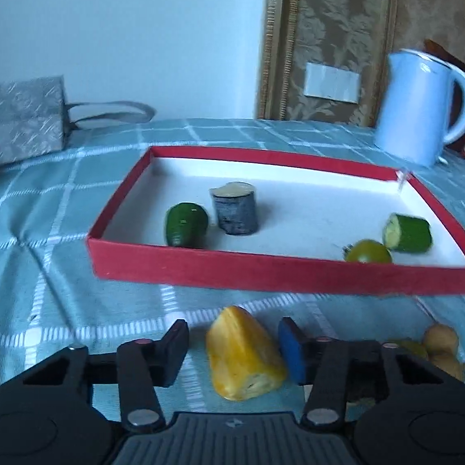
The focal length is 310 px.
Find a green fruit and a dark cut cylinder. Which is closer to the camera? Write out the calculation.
Green fruit: pixel (186, 226), depth ≈ 21.1 cm
Dark cut cylinder: pixel (233, 199), depth ≈ 23.2 cm
Comparison: 21.1 < 23.2
Answer: green fruit
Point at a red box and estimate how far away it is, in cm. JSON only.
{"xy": [117, 260], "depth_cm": 18.6}
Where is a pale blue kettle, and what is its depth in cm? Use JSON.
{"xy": [413, 129], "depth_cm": 49.7}
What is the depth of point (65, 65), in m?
0.512
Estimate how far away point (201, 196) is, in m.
0.301
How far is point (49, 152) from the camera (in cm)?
37.8
